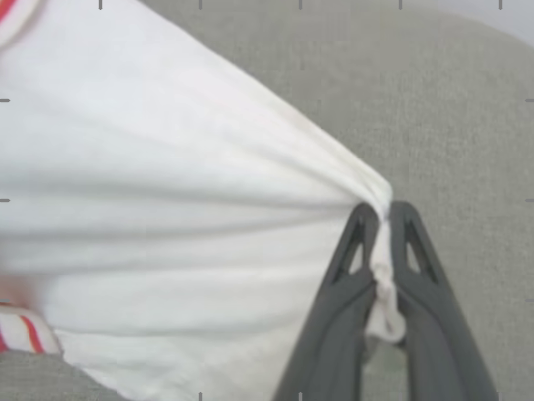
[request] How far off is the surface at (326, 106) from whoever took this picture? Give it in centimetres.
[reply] 30.2 cm
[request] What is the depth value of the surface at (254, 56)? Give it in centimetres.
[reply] 31.5 cm
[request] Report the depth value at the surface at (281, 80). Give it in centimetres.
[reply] 30.8 cm
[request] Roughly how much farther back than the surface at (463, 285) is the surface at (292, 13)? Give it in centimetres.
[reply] 8.5 cm
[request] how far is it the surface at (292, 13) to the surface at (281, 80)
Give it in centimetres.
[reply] 7.1 cm
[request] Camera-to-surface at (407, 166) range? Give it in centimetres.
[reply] 28.7 cm
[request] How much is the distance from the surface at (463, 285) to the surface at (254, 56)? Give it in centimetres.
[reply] 20.7 cm
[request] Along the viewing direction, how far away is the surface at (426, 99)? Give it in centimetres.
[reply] 31.6 cm
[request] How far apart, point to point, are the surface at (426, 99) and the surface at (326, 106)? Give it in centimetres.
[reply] 8.0 cm
